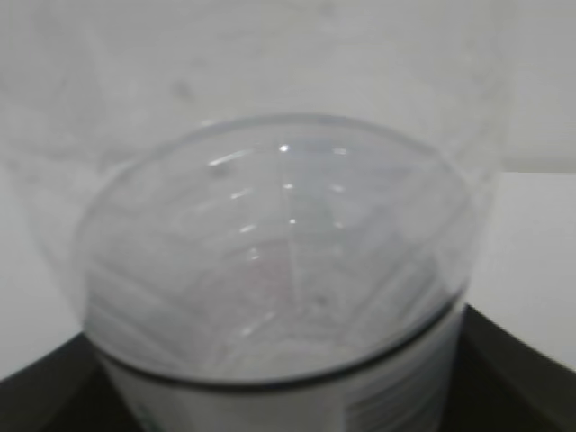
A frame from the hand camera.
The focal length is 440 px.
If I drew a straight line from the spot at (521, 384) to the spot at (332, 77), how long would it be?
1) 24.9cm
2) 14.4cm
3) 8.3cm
1) 24.9cm
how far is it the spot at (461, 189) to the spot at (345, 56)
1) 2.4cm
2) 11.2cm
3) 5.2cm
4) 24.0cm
2) 11.2cm
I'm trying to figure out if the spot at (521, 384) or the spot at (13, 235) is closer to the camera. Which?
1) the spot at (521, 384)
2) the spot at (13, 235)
1) the spot at (521, 384)
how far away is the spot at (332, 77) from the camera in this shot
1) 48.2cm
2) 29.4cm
2) 29.4cm
